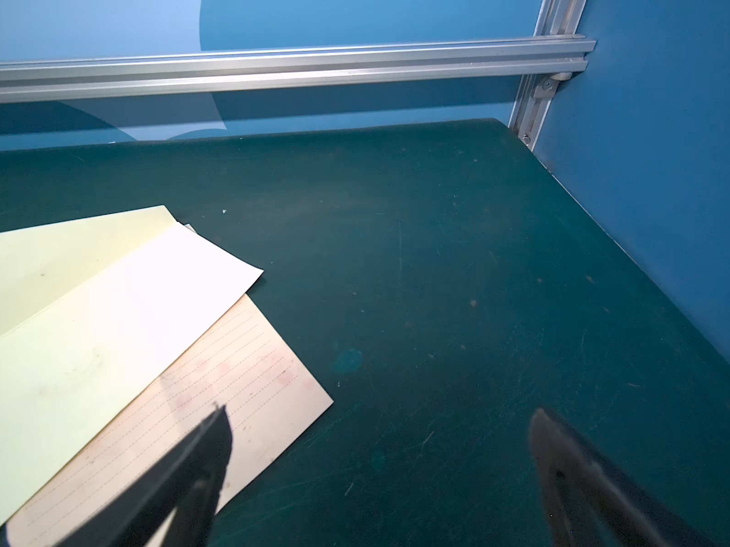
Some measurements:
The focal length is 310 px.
nearer to lens (the cream envelope seen at (78, 331) / pixel (300, 162)): The cream envelope seen at (78, 331).
d(the cream envelope seen at (78, 331), the lined letter paper seen at (239, 379)): 12 cm.
the lined letter paper seen at (239, 379) depth: 20 cm.
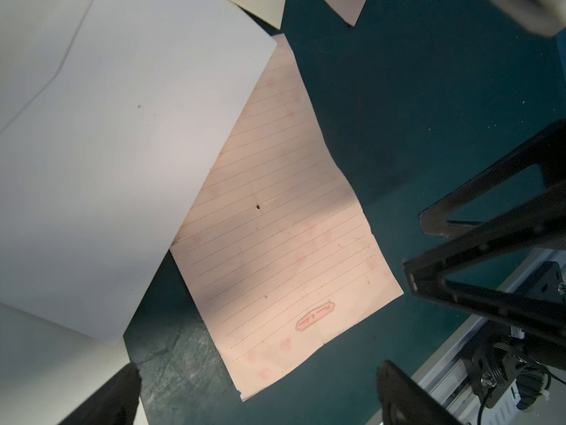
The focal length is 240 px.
nearer to lens (pixel (90, 345) / pixel (444, 379)): Pixel (90, 345).
d(pixel (256, 351), the white envelope seen at (68, 165)): 16 cm.
the white envelope seen at (68, 165) depth: 12 cm.
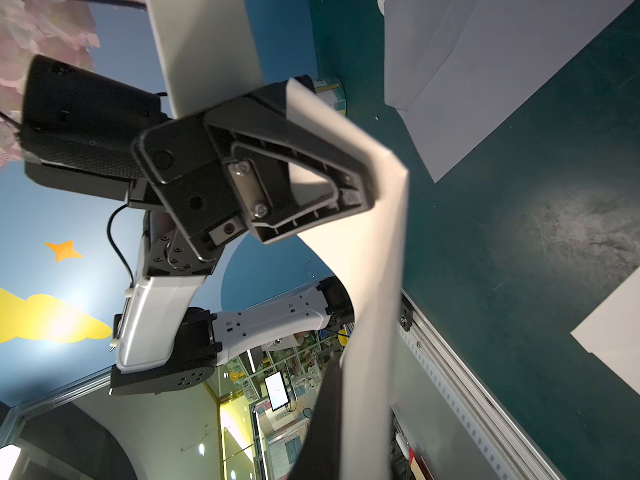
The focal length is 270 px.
nearer to lens (pixel (335, 199) / pixel (23, 411)): Pixel (335, 199).
d(pixel (335, 382), pixel (411, 421)): 75 cm.
pixel (335, 382) depth: 8 cm.
